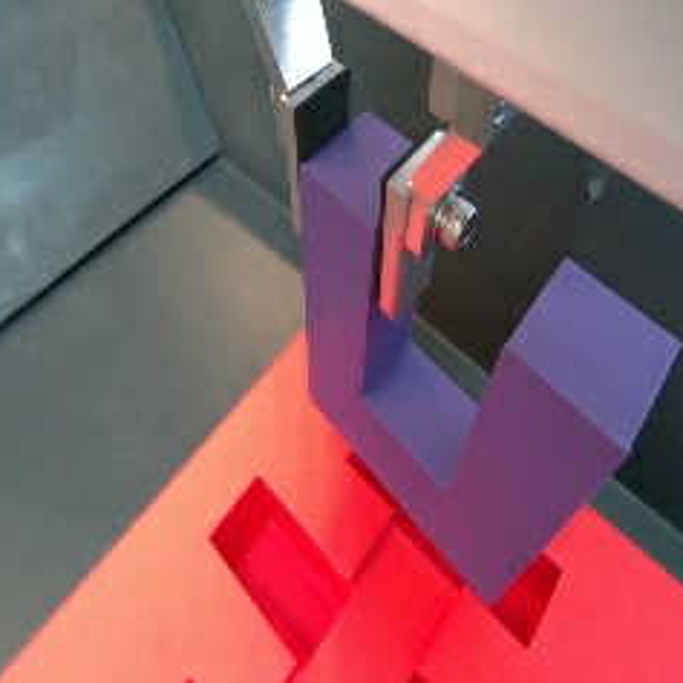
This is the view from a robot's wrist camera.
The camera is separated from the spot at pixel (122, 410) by 12 in.
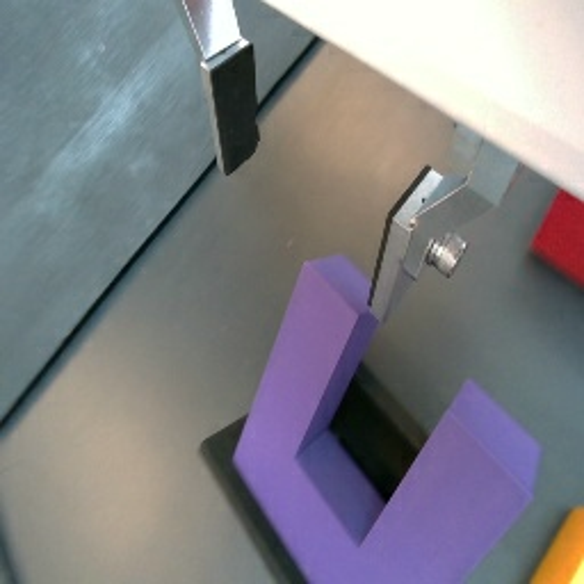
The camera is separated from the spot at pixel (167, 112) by 12 in.
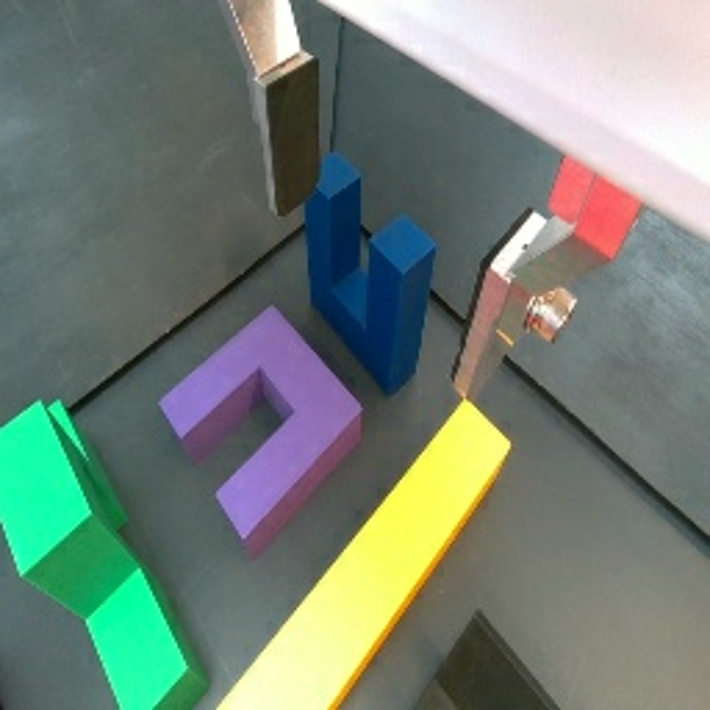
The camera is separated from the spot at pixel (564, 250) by 4 in.
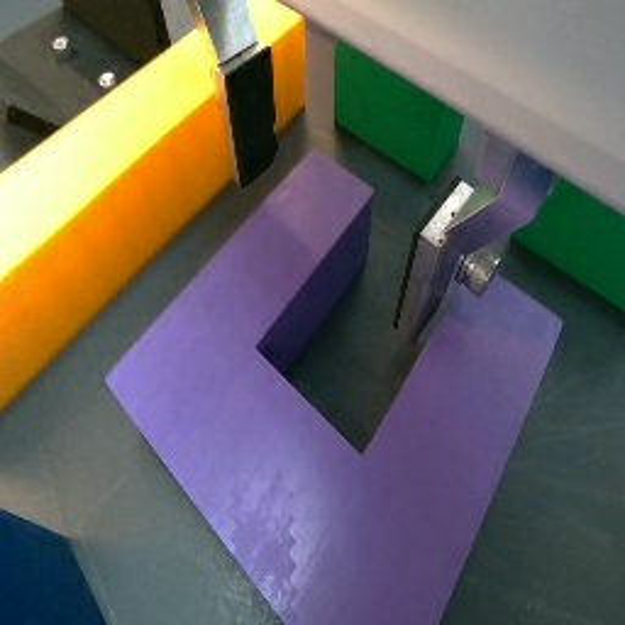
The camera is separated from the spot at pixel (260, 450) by 4 in.
